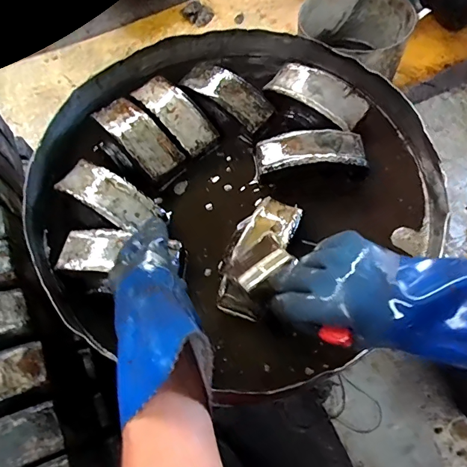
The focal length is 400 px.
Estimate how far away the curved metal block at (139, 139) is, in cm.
61.2
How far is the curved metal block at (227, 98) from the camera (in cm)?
64.4
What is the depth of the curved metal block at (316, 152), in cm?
59.3
